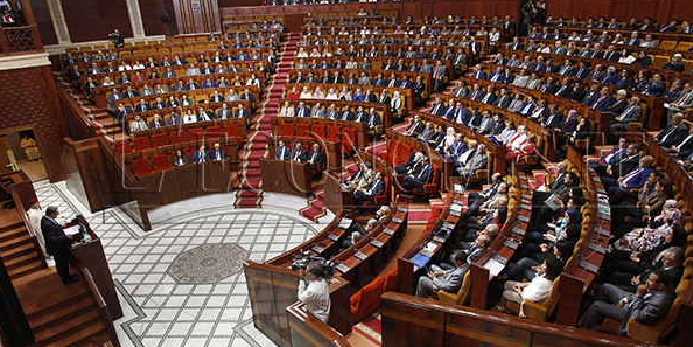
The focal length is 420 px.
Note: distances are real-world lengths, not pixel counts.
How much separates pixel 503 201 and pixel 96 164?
6.96 metres

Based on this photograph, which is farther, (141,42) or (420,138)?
(141,42)

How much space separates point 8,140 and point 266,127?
5.38 m

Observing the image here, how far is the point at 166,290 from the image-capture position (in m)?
5.14

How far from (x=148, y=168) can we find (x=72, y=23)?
8818 millimetres

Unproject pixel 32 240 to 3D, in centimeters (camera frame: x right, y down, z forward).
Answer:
(-376, 79, 514)

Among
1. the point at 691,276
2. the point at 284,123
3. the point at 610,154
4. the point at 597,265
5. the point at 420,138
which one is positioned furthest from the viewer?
the point at 284,123

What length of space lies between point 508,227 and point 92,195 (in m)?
7.08

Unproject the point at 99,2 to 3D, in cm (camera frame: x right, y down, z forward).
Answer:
(-782, -541, 1347)

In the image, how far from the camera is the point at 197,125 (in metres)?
8.35

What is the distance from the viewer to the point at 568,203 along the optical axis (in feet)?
12.3

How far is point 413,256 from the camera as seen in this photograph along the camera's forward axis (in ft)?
12.3

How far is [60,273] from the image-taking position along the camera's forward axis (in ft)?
15.5

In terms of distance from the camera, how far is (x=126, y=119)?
8275mm

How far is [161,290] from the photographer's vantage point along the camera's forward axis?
5145 mm

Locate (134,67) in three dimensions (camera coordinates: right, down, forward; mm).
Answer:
(-5507, -2770, 11044)

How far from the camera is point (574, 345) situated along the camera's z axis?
208 centimetres

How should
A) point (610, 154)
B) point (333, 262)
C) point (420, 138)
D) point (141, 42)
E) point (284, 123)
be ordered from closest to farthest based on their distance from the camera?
point (333, 262)
point (610, 154)
point (420, 138)
point (284, 123)
point (141, 42)

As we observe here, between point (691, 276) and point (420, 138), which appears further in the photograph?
point (420, 138)

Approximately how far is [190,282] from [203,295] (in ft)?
1.22

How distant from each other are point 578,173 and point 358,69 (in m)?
6.10

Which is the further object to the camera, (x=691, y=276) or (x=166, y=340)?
(x=166, y=340)

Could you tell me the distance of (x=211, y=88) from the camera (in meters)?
9.66
